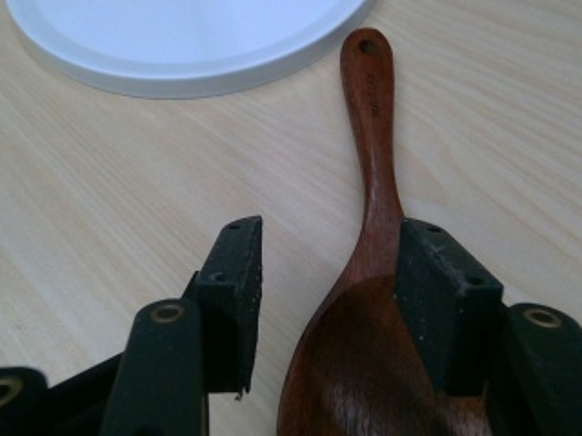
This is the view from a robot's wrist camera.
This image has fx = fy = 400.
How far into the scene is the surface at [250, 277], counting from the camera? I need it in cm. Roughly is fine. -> 8 cm
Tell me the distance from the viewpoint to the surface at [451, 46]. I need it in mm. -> 195 mm
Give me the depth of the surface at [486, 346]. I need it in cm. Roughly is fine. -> 7 cm
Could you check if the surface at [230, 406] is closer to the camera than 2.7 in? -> no
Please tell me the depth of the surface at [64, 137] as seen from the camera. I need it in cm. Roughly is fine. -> 18 cm
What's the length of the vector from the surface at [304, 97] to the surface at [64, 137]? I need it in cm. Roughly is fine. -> 11 cm
